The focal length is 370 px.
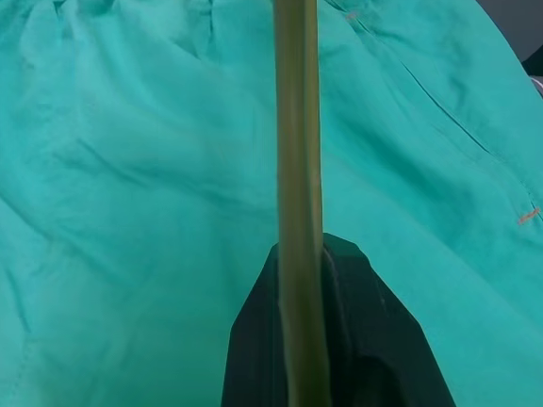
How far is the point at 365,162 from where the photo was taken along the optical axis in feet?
0.527

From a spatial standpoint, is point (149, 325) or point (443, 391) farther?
point (149, 325)

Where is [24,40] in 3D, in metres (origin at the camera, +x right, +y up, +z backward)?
(-0.129, 0.085, -0.198)

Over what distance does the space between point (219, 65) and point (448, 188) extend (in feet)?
0.389

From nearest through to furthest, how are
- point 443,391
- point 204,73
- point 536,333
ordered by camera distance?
point 443,391 → point 536,333 → point 204,73

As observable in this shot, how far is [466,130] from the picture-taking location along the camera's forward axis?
159 millimetres

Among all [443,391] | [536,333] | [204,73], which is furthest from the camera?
[204,73]

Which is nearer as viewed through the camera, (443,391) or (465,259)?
(443,391)

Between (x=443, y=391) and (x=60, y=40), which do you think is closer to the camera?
(x=443, y=391)

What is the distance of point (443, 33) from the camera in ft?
0.594

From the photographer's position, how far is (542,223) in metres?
0.143

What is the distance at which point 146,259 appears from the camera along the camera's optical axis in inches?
5.56

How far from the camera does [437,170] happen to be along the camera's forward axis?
154 mm

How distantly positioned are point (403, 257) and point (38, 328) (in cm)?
13.5

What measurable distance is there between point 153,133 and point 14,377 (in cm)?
10.2

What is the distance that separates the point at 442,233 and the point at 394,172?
0.104ft

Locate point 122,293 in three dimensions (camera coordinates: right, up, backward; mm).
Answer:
(-55, -33, -136)

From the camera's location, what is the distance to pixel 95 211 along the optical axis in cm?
15.0

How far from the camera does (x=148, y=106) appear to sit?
16.6cm

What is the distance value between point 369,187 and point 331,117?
0.126 ft

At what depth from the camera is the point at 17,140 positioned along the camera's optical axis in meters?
0.170

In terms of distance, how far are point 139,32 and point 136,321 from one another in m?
0.141

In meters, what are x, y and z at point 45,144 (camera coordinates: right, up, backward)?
(-0.099, 0.026, -0.166)
